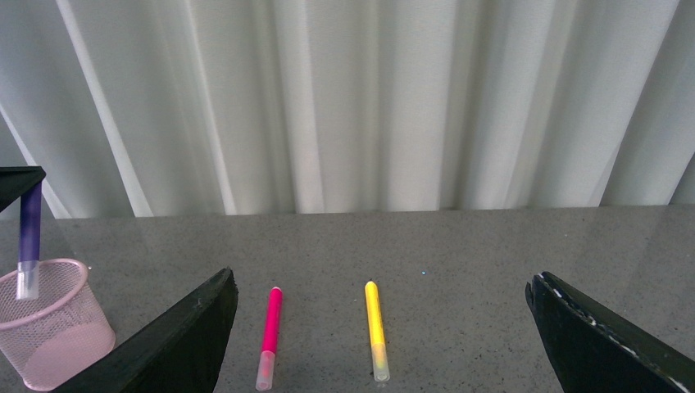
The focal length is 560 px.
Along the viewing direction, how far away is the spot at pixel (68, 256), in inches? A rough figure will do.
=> 25
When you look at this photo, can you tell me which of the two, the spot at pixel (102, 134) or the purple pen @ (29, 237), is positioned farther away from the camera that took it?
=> spot at pixel (102, 134)
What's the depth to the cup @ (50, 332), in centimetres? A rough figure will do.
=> 40
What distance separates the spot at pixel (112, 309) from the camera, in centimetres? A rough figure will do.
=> 53
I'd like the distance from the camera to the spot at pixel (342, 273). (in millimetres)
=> 579
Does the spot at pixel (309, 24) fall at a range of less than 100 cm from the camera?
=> Yep
